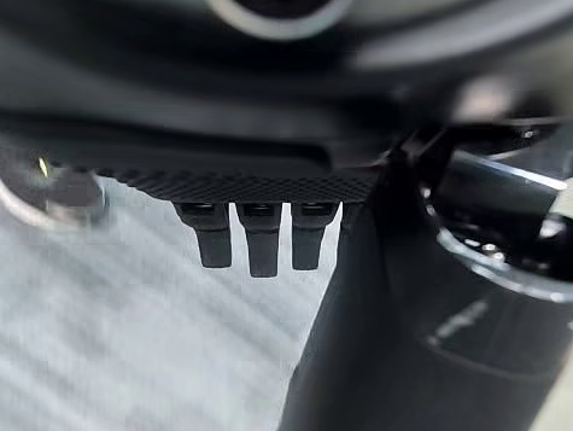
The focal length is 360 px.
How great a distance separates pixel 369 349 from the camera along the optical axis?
6.7 centimetres

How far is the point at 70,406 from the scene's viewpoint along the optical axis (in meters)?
0.50

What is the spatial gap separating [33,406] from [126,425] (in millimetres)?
123

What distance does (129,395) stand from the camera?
0.53m

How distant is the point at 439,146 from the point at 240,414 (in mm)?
609

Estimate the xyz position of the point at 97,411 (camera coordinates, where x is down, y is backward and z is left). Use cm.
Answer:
(27.8, -51.0, 26.8)

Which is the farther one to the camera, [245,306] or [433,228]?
[245,306]

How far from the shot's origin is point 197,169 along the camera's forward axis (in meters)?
0.07

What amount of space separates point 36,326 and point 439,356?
0.59 meters

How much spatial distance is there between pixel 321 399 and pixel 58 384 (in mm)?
565

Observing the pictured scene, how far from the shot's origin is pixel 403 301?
0.06 metres

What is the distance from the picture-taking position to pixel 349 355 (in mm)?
71

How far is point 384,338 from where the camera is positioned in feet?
0.21

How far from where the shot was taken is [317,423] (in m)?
0.08

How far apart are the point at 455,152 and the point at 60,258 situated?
22.71 inches

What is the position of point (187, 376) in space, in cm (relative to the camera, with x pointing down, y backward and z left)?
(25.0, -55.8, 15.4)

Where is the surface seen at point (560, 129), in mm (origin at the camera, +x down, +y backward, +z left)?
(-14, -61, -46)

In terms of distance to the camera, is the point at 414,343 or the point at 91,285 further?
the point at 91,285

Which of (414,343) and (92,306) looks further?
(92,306)

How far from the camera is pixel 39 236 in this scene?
0.51 m

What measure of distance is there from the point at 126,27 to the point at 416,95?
41mm
